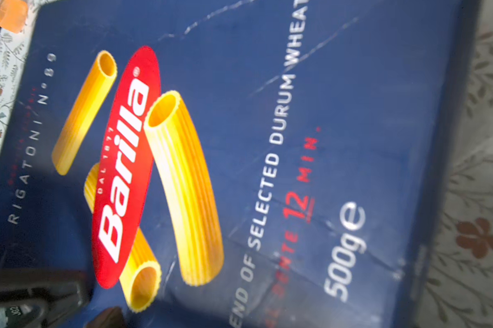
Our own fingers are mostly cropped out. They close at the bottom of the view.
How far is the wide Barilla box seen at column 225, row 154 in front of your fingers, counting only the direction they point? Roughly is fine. 1 cm
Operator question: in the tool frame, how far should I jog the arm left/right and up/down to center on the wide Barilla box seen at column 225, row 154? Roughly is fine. 1 cm to the left and 5 cm up
